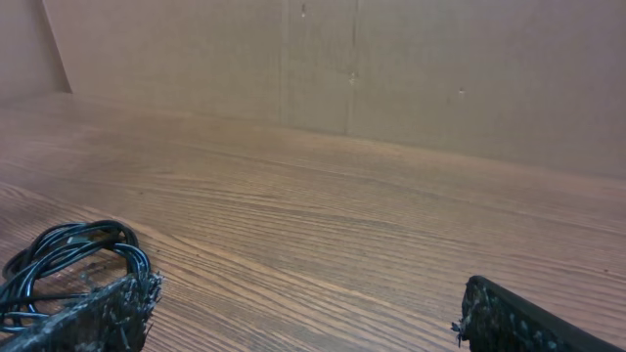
Q1. If you measured from the camera, would the coil at pixel (x=64, y=264) or the point at (x=561, y=86) be closer? Use a full sentence.
A1. Out of the coil at pixel (x=64, y=264) and the point at (x=561, y=86), closest to the camera is the coil at pixel (x=64, y=264).

Q2. Relative to the camera, is the point at (x=270, y=257) nearer than the cardboard wall at pixel (x=392, y=67)?
A2. yes

Q3. Does the point at (x=369, y=147) or the point at (x=132, y=288) sit farther from the camera? Use a full sentence.
A3. Of the point at (x=369, y=147) and the point at (x=132, y=288), the more remote from the camera is the point at (x=369, y=147).

Q4. Measure the straight-line distance from the cardboard wall at pixel (x=392, y=67) to the coil at pixel (x=64, y=264). Use a full sentence.
A4. The actual distance between the cardboard wall at pixel (x=392, y=67) and the coil at pixel (x=64, y=264) is close to 53.6 cm.

Q5. I want to know how far the point at (x=392, y=324) is from the point at (x=71, y=93). Use a full sentence.
A5. A string stretched from the point at (x=392, y=324) to the point at (x=71, y=93) would measure 105.3 cm.

Q6. Which is the more distant of the point at (x=125, y=204) and the point at (x=392, y=324)? Use a full sentence.
A6. Between the point at (x=125, y=204) and the point at (x=392, y=324), the one lying at greater depth is the point at (x=125, y=204).

Q7. Find the distance between the point at (x=561, y=86) and the point at (x=270, y=257). Use a full sentence.
A7. The distance from the point at (x=561, y=86) to the point at (x=270, y=257) is 50.4 cm.

